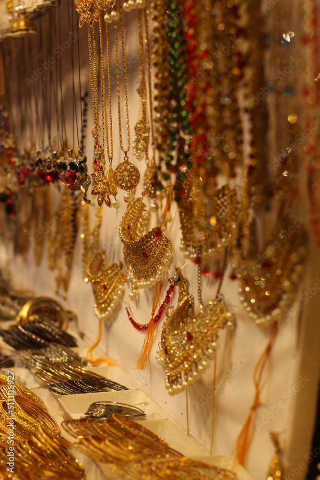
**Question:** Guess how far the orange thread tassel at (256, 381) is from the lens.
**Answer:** 756 millimetres.

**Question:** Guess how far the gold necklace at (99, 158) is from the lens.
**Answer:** 965 millimetres.

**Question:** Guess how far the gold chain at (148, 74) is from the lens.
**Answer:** 850 millimetres.

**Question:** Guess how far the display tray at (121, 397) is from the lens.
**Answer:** 977 millimetres.

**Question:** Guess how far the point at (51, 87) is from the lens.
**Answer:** 1298 millimetres.

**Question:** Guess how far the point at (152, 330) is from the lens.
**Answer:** 962 millimetres.

